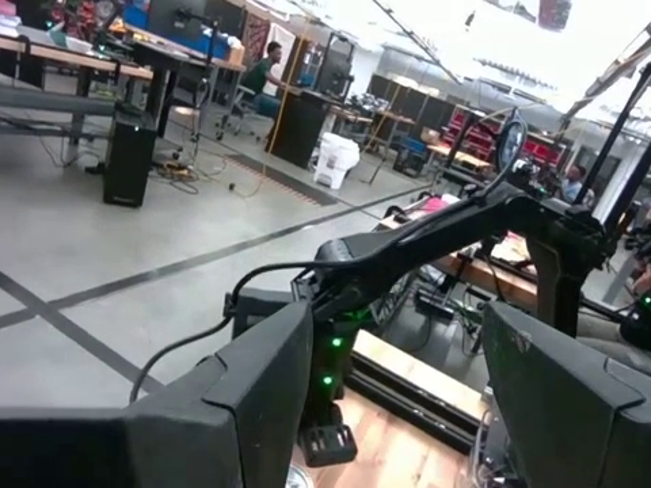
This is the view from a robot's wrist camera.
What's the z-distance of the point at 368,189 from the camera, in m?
It's about 5.987 m away.

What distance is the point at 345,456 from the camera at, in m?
Approximately 0.470 m.

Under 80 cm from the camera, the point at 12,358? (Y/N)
N.

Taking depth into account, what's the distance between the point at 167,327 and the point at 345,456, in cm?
I get 183.0 cm.

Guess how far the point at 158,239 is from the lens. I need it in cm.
Estimated at 293.1 cm.

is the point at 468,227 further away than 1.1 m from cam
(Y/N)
N.

